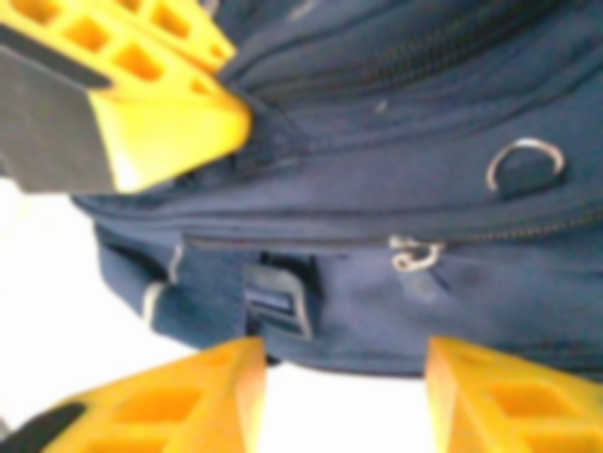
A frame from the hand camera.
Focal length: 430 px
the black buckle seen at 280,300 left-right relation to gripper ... left
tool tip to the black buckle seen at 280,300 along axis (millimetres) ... 66
